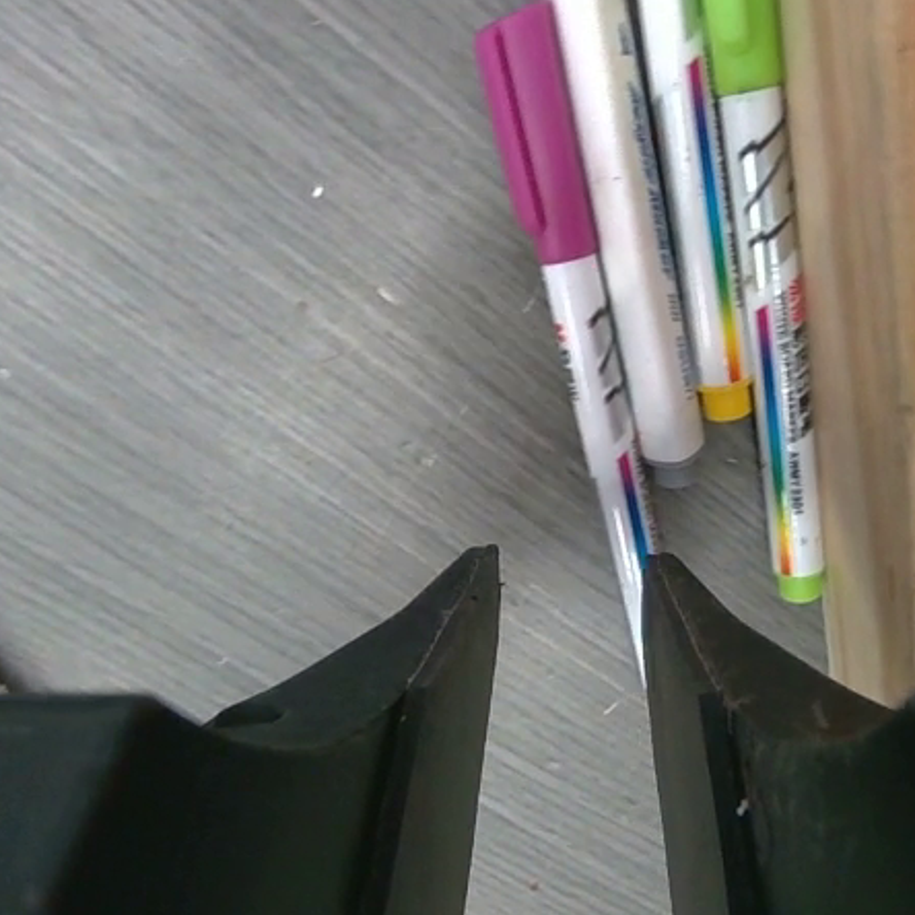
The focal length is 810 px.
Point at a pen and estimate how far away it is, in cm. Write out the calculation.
Location: (767, 213)
Endpoints: (744, 285), (802, 280)
Span in pixels = sqrt((802 - 744)^2 + (285 - 280)^2) = 58 px
Real span ≈ 1.0 cm
Distance = focal length * real span / span in pixels = 810 * 1.0 / 58 = 14.0 cm
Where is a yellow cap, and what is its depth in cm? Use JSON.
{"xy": [726, 404], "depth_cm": 15.3}
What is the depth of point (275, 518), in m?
0.166
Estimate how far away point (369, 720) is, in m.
0.071
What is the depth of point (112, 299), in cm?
15.0
